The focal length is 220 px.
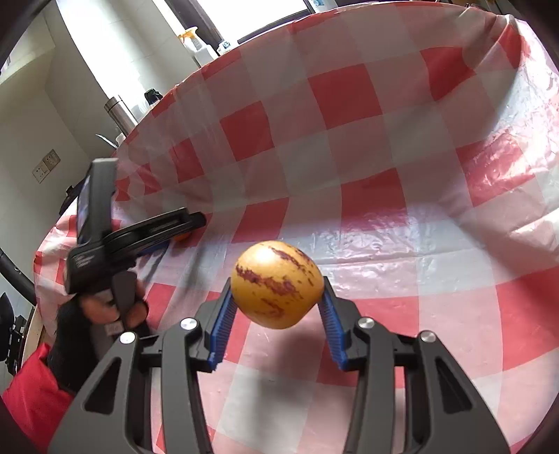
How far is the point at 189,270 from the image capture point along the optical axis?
22.2 cm

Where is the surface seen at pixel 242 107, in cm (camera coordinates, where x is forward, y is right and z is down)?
(20.4, -3.9, -13.1)

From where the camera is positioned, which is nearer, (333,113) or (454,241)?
(454,241)

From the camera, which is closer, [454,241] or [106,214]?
[454,241]

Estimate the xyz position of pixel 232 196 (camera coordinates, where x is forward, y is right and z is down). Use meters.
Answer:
(0.266, -0.060, -0.041)

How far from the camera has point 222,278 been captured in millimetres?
191

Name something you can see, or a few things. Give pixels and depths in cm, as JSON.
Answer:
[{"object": "metal flask", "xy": [120, 110], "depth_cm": 45.8}]

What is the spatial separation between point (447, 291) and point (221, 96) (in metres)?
0.271

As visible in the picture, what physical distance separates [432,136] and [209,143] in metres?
0.242

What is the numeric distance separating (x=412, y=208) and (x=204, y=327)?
159mm

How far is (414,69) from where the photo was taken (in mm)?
120

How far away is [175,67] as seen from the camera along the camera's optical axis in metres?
0.675

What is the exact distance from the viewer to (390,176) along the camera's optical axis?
0.540 feet

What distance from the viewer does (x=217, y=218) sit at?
0.266m

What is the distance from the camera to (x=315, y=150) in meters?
0.198

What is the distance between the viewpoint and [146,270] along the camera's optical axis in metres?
0.270

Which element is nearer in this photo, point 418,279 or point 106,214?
point 418,279

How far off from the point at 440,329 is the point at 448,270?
3.8cm
